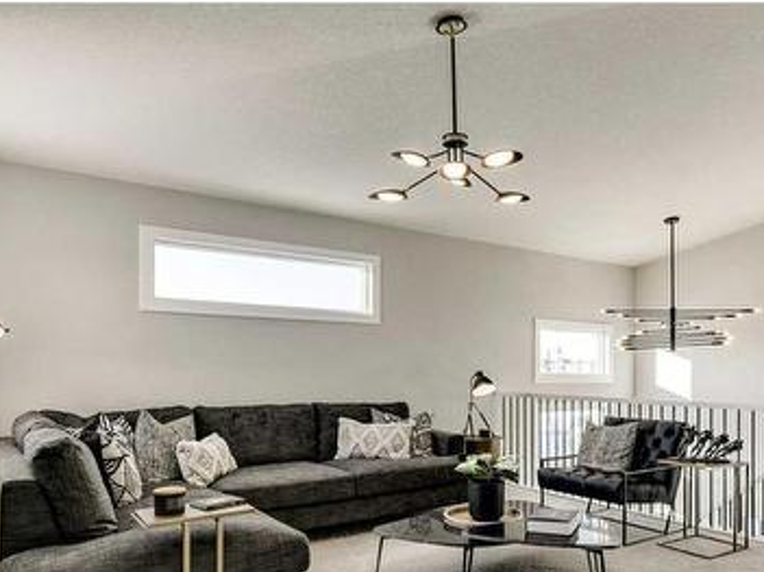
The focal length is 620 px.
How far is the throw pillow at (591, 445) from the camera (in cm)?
485.9
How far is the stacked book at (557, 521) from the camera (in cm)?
327.5
